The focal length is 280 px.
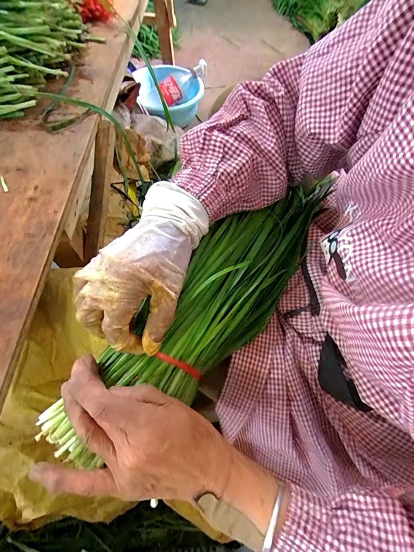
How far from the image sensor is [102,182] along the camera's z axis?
0.434m

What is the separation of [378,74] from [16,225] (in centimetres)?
37.7

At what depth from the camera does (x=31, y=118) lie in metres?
0.400

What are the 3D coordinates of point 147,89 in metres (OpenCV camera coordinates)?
(-0.250, -0.787, 1.148)

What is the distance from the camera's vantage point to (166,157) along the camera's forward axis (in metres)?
0.937

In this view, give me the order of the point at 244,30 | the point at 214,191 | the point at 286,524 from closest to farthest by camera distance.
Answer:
the point at 286,524 < the point at 214,191 < the point at 244,30

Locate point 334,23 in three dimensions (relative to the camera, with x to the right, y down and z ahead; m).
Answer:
(0.615, -1.218, 1.303)

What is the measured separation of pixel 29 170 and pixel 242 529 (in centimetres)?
43.9

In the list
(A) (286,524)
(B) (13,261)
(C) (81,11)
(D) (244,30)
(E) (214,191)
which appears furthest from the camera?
(D) (244,30)

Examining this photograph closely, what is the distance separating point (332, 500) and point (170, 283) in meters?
0.209

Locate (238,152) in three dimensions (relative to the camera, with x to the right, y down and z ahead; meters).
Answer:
(0.030, -0.118, 0.262)

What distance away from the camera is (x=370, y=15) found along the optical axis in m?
0.226

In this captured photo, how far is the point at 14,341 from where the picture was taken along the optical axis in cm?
26.0

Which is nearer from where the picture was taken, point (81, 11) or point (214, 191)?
point (214, 191)

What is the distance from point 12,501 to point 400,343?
614 millimetres

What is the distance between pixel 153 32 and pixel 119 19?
0.947 meters

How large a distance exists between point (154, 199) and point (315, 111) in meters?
0.173

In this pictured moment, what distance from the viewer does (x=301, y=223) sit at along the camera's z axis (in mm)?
330

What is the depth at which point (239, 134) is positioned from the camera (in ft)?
0.915

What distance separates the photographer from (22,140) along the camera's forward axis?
0.382 meters

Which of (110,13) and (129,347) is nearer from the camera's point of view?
(129,347)

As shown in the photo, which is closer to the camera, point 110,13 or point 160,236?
point 160,236

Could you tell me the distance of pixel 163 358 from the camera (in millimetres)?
242
